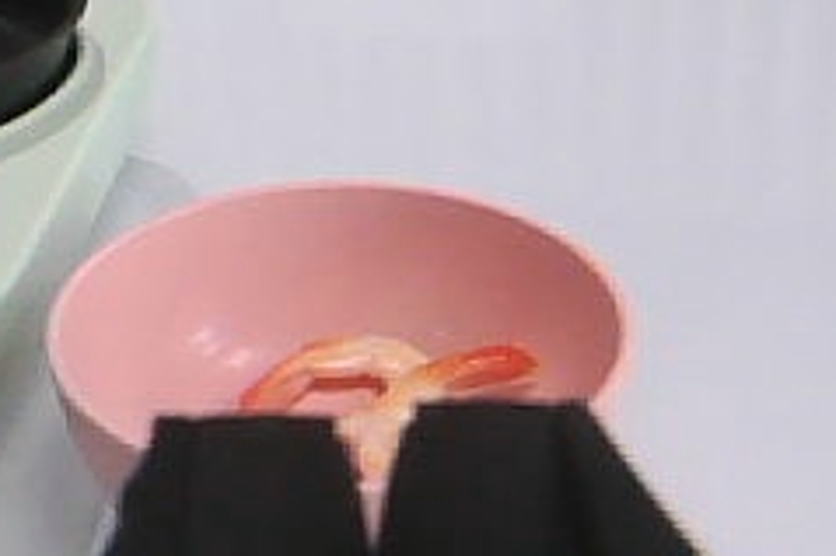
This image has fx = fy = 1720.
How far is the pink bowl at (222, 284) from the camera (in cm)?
41.4
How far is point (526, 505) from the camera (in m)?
0.103
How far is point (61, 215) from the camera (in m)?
0.450
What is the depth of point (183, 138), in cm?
62.2
